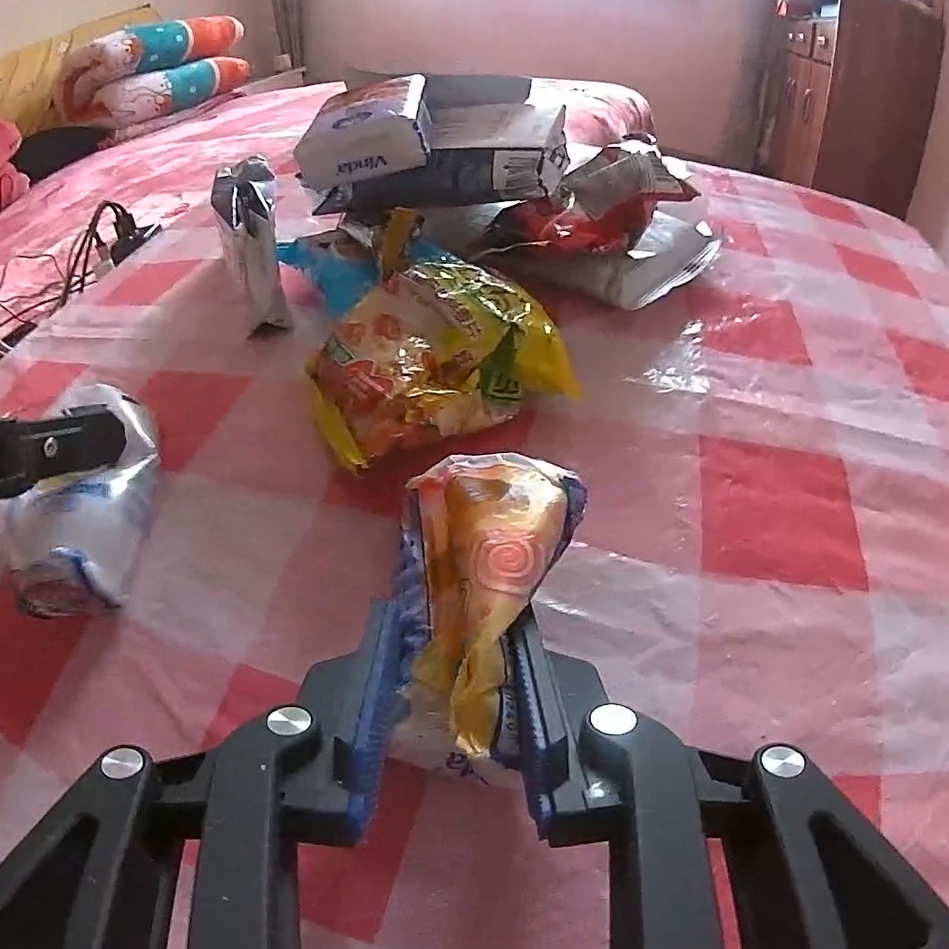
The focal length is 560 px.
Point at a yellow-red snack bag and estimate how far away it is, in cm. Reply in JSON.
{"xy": [438, 365], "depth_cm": 17.0}
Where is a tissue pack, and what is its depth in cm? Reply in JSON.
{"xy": [365, 139], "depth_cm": 19.5}
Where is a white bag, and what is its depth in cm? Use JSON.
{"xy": [84, 528], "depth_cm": 13.8}
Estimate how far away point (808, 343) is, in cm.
21.5
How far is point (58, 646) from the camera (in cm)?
13.5
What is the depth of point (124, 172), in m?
1.00
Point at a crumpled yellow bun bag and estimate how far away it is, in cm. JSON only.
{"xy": [497, 537], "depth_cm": 11.3}
